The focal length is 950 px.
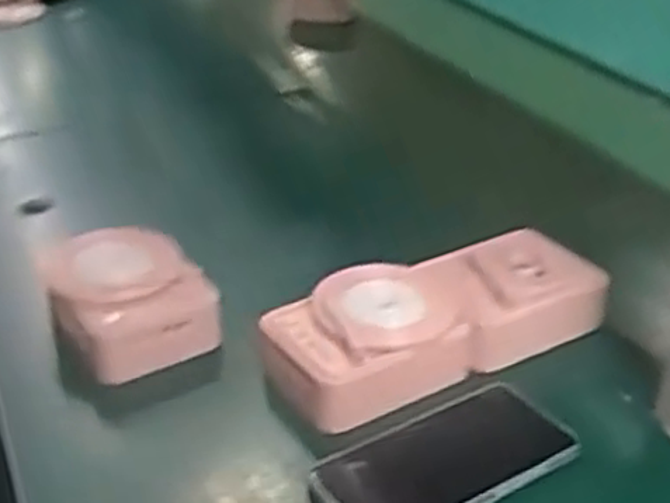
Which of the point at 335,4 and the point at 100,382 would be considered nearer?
the point at 100,382

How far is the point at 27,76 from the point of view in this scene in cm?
154.8

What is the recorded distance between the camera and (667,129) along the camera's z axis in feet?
4.22

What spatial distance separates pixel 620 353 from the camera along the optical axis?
69.5 cm

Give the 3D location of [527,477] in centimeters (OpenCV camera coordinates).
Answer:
(11.6, 13.6, 57.9)

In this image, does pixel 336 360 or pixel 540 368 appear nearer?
pixel 336 360

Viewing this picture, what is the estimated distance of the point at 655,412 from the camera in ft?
2.06

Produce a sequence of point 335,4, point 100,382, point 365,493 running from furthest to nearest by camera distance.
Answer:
1. point 335,4
2. point 100,382
3. point 365,493

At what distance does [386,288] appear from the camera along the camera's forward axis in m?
0.68

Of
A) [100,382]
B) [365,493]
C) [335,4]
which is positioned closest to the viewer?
[365,493]

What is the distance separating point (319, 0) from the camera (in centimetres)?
152.7

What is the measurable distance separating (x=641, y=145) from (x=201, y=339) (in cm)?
84.3

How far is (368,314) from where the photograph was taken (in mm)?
657

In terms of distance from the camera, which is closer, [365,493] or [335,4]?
[365,493]

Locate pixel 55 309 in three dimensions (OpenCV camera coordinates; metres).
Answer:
(-0.198, 0.041, 0.668)

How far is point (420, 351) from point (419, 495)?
0.332 feet

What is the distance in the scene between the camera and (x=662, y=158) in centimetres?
132.2

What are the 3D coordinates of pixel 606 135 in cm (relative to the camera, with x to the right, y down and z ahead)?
(37.6, -16.1, 133.3)

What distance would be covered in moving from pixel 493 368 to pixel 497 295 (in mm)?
53

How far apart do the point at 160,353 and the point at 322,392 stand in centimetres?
13.1

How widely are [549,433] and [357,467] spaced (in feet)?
0.41

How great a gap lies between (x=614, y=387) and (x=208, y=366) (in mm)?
286

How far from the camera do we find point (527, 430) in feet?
2.01
